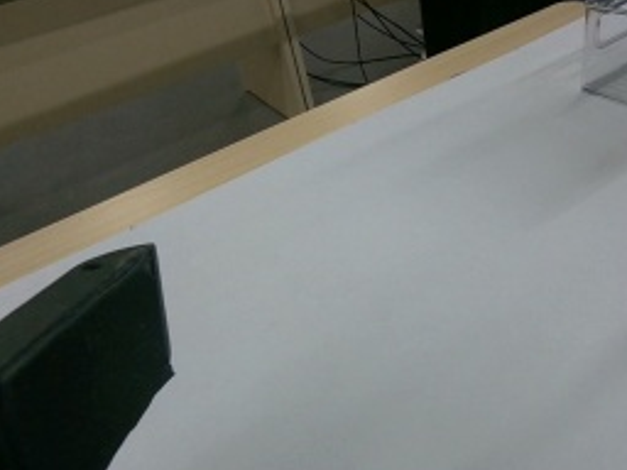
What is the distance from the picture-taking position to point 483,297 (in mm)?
285

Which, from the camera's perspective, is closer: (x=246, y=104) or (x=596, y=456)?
(x=596, y=456)

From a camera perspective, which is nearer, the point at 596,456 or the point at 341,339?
the point at 596,456

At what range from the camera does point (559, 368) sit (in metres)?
0.240

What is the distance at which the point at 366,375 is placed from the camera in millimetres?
264

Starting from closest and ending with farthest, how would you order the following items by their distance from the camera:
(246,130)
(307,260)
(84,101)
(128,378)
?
(128,378) < (307,260) < (84,101) < (246,130)

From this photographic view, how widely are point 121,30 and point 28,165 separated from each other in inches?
36.85

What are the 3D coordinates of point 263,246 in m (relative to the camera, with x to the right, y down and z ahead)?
(-0.032, 0.007, 0.364)

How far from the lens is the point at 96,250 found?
404 millimetres

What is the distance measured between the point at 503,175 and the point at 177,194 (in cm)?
27.3

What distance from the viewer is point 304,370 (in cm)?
27.5

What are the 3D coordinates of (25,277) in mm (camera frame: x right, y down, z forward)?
(-197, 29, 395)

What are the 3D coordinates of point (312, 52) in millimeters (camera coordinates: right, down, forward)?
(0, -744, 2168)

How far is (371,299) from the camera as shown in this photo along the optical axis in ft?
0.996

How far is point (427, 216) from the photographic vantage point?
350 millimetres

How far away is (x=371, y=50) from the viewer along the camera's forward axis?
2.017 metres

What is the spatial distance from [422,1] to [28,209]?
146.7 centimetres

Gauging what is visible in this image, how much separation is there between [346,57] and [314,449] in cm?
204.8

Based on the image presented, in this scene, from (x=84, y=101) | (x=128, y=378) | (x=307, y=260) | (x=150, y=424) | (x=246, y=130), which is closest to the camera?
(x=128, y=378)

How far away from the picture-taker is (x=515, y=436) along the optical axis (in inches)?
8.67

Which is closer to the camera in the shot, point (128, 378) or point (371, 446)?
point (128, 378)

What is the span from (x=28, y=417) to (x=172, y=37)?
167.1 cm

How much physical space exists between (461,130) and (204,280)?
23.4 cm
